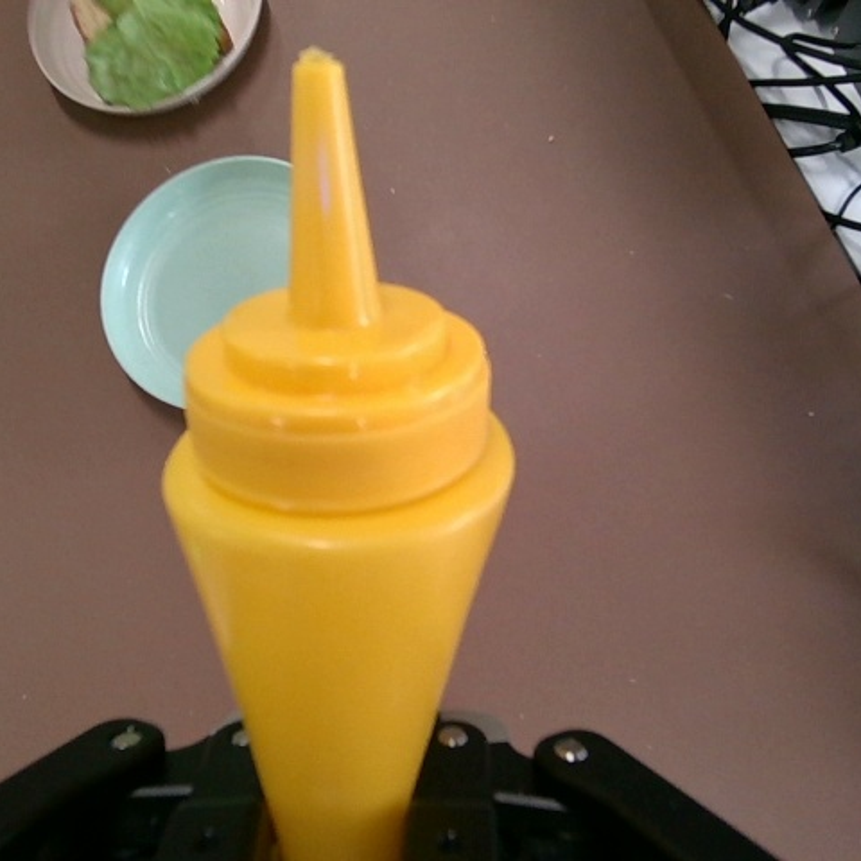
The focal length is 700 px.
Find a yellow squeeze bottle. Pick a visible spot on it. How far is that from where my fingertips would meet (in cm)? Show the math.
Where the fingertips would meet: pixel (382, 686), depth ≈ 16.4 cm
Yellow squeeze bottle: pixel (338, 474), depth ≈ 7.6 cm
Forward = object depth - fingertip depth = 7.6 - 16.4 = -8.8 cm
Right of the fingertips ≈ 0.1 cm
Down from the fingertips ≈ -5.5 cm
Total distance = sqrt(forward^2 + right^2 + down^2) = sqrt((-8.8)^2 + 0.1^2 + (-5.5)^2) = 10.4 cm
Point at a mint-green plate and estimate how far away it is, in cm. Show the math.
Location: (201, 246)
Edge pixels: (117, 357), (280, 162)
Apparent span = sqrt((280 - 117)^2 + (357 - 162)^2) = 254 px
Actual span ≈ 18.9 cm
Distance = focal length * actual span / apparent span = 700 * 18.9 / 254 = 52.1 cm
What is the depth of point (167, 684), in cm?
47.2
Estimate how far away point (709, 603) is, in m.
0.44
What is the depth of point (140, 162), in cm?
56.3
